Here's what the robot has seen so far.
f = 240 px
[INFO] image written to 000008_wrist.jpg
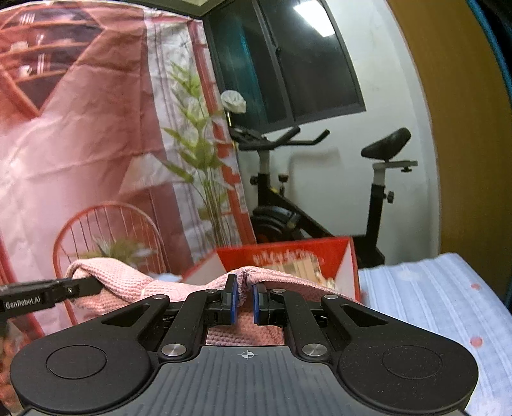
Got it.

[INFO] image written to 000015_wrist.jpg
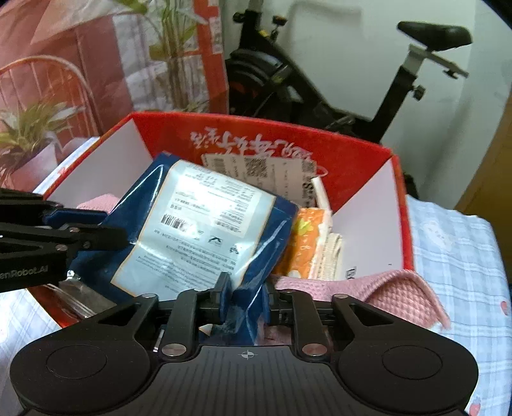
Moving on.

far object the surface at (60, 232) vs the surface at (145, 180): the surface at (145, 180)
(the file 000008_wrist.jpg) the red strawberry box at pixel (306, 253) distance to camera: 47.8 cm
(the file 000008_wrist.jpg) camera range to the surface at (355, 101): 115.7 cm
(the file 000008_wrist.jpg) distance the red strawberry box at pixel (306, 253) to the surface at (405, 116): 102.0 cm
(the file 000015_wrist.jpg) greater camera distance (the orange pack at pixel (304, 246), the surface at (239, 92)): the surface at (239, 92)
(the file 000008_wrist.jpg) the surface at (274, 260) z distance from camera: 50.7 cm
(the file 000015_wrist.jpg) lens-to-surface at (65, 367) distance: 3.9 cm
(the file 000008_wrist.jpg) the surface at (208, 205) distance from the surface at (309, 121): 81.1 cm
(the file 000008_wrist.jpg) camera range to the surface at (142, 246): 78.3 cm
